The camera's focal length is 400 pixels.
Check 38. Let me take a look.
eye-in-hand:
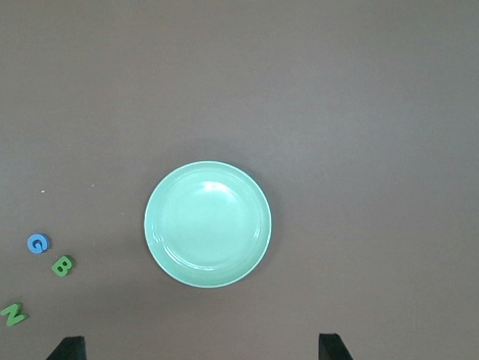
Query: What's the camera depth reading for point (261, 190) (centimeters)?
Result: 61.5 centimeters
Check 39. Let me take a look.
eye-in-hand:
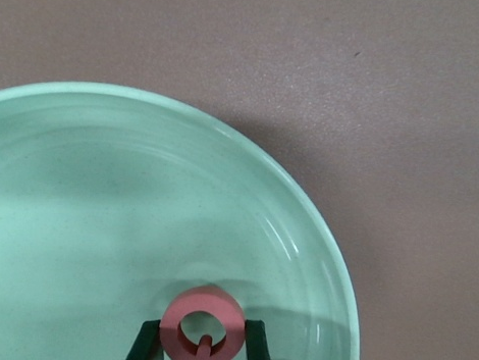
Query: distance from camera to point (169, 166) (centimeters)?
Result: 14.9 centimeters
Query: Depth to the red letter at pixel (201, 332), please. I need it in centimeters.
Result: 15.9 centimeters
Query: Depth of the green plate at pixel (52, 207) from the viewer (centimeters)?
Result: 15.1 centimeters
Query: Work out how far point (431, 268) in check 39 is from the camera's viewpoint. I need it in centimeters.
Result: 16.4 centimeters
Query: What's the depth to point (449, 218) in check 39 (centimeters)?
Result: 16.2 centimeters
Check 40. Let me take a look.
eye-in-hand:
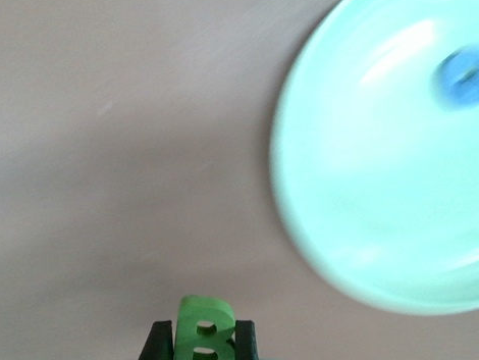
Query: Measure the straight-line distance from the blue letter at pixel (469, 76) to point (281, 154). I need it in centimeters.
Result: 11.4 centimeters
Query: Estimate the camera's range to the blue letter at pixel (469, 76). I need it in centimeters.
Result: 22.2 centimeters
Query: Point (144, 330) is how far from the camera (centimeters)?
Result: 25.8 centimeters
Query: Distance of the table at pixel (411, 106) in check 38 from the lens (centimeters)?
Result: 64.4 centimeters
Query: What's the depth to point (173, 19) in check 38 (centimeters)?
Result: 63.5 centimeters
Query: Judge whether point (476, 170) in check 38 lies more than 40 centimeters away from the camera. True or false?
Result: true
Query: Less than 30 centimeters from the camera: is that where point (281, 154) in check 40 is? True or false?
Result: true
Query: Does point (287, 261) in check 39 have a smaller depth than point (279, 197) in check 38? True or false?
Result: true
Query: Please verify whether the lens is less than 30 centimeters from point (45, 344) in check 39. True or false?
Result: true
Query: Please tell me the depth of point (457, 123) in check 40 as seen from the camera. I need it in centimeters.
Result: 23.0 centimeters
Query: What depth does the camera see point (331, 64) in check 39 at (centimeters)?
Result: 15.3 centimeters
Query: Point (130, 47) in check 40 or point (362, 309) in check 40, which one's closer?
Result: point (130, 47) in check 40
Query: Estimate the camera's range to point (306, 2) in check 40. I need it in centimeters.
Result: 21.6 centimeters
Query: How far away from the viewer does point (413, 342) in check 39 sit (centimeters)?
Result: 16.8 centimeters
